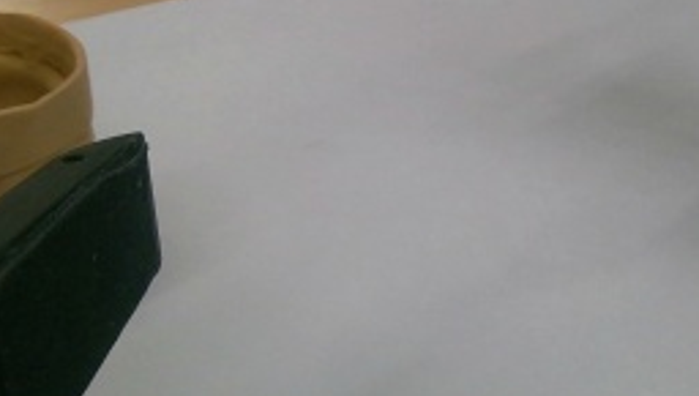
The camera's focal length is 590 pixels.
> the depth at pixel (157, 77), in centimetres?
31
> Calculate the distance from pixel (320, 342) to pixel (157, 77). Answer in centimetres.
18
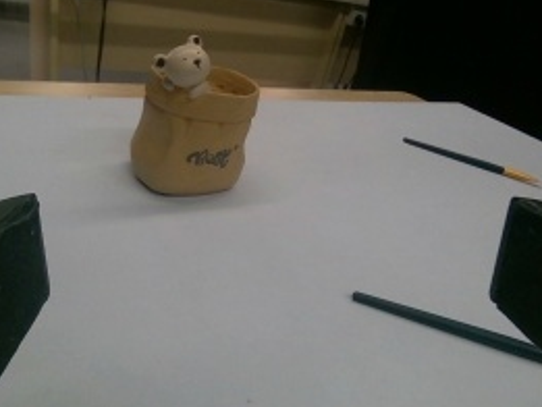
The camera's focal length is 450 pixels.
> the depth at pixel (441, 235), in centimetres?
36
> Calculate the distance from pixel (283, 277) to pixel (19, 264). Answer in centimetres.
20
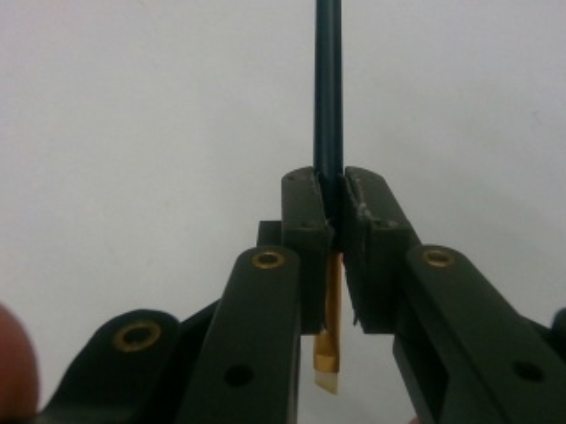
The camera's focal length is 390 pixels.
> the depth at pixel (73, 25), in centimetres?
25
> Calculate the distance from pixel (191, 60) to pixel (73, 25). Answer in centimetres.
9
